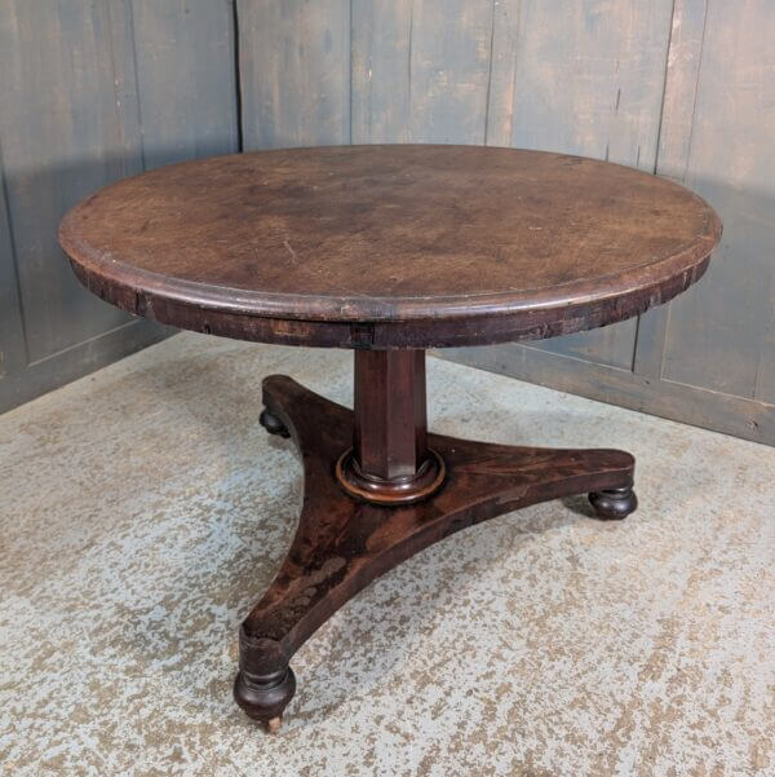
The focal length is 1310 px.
Let me check the distance from the bun foot @ <262, 679> to the concave triangular platform @ <386, 530>. A rough figure will do. Answer in a sentence.
The vector from the bun foot @ <262, 679> to the concave triangular platform @ <386, 530> has a length of 0.4 m.

Work out how far the central pedestal column is from the camera's viewpoint. A rough figure will do. Answer in a sentence.
From the viewpoint of this photo, the central pedestal column is 2.6 m away.

Is the spot at pixel <209, 515> further back in the scene than the spot at pixel <485, 102>? (Y/N)
N

If I'm looking through this camera, how far away is the bun foot @ <262, 679>? A rough figure will do. Answer in a sentence.
The distance from the camera to the bun foot @ <262, 679> is 2.2 m.

At what distance from the camera does the concave triangular platform appear? A rough figure will do. Answer in a sentence.
The range from the camera to the concave triangular platform is 2.5 m.

Where along the depth axis is the spot at pixel <322, 566>, counting from the camera? A rough figure will do. Answer in a sentence.
The distance from the camera to the spot at pixel <322, 566> is 2.4 m.

How far is the spot at pixel <399, 524> from me, looking through this camera? A rough figure will do. Answer in a sentence.
The spot at pixel <399, 524> is at a depth of 2.5 m.

